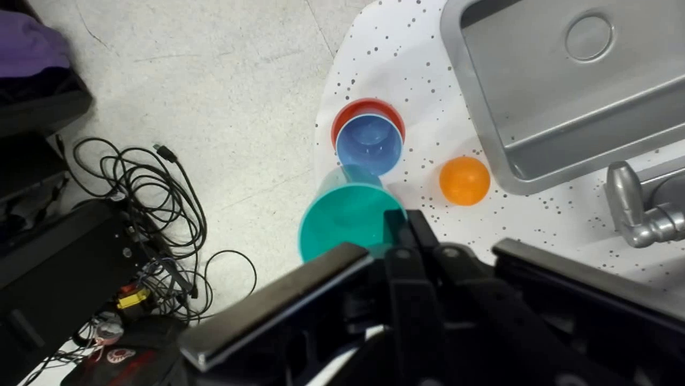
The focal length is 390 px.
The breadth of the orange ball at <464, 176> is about 40 millimetres.
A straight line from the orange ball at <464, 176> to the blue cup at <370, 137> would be 86 millimetres long.
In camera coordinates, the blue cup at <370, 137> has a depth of 308 millimetres.
